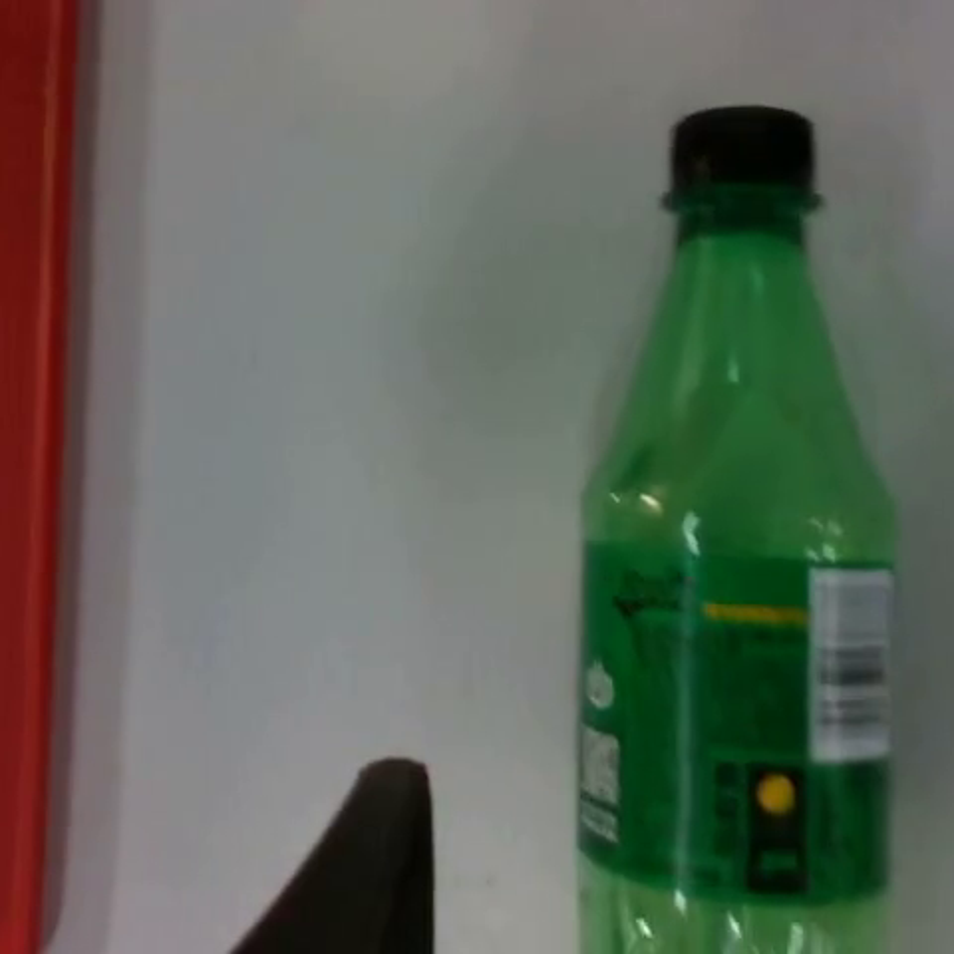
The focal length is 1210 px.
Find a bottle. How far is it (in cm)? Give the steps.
Location: (738, 515)
Endpoints: (584, 529), (894, 534)
Apparent size = √((894 − 584)² + (534 − 529)²) = 310 px
Physical size ≈ 6.1 cm
Depth = focal length × physical size / apparent size = 1210 × 6.1 / 310 = 23.8 cm
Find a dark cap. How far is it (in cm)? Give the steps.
Location: (734, 144)
Endpoints: (672, 152), (813, 146)
Apparent size = √((813 − 672)² + (152 − 146)²) = 141 px
Physical size ≈ 2.8 cm
Depth = focal length × physical size / apparent size = 1210 × 2.8 / 141 = 24.0 cm
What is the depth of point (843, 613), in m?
0.220
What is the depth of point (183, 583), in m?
0.283
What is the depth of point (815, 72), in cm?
28.0
